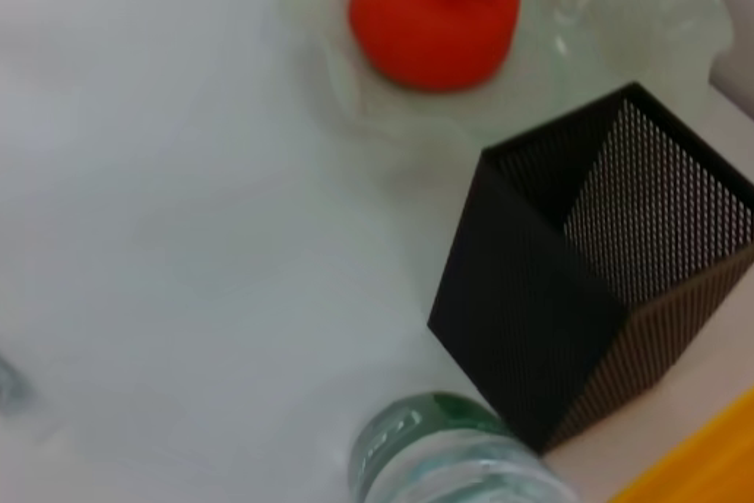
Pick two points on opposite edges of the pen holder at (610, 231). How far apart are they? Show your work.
Physical size ≈ 12.4 cm
Edge pixels: (472, 377), (690, 131)
Size in pixels = √((690 − 472)² + (377 − 131)²) = 329 px
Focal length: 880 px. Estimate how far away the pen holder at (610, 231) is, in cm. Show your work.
Distance from the camera = focal length × physical size ÷ size in pixels = 880 × 12.4 ÷ 329 = 33.2 cm
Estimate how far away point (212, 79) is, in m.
0.459
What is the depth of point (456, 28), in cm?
43.0
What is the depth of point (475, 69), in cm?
44.4
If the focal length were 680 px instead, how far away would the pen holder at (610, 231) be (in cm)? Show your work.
Distance from the camera = focal length × physical size ÷ size in pixels = 680 × 12.4 ÷ 329 = 25.6 cm
